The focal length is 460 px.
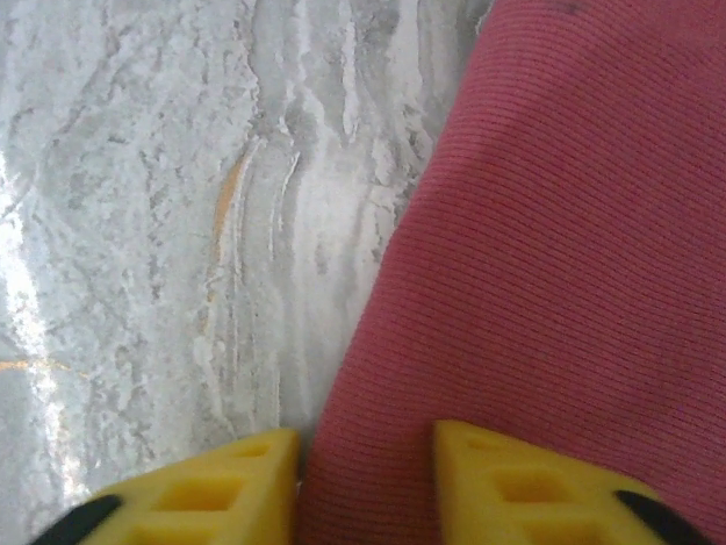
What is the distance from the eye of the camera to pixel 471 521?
6.0 centimetres

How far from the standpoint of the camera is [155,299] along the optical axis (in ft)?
0.301

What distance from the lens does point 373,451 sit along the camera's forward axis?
8.5 centimetres

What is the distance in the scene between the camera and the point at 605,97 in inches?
3.65

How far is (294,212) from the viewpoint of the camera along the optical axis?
3.84 inches

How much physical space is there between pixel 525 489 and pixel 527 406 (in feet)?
0.071

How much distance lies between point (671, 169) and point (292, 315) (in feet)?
0.287

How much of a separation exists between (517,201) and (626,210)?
0.085 ft

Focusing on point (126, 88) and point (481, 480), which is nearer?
point (481, 480)

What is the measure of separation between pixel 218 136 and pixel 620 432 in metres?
0.105

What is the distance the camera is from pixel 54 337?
0.289ft

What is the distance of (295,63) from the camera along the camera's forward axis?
10.0 centimetres

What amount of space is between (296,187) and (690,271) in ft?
0.288

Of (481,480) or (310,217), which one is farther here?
(310,217)

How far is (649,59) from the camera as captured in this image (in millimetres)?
94

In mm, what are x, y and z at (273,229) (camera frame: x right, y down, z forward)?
(-19, -9, 97)

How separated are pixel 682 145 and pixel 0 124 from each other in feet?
0.463

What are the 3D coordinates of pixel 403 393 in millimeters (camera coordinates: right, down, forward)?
(8, 23, 86)

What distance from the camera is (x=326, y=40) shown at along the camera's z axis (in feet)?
0.333

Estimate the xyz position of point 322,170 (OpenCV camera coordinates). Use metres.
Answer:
(-0.009, -0.022, 0.099)
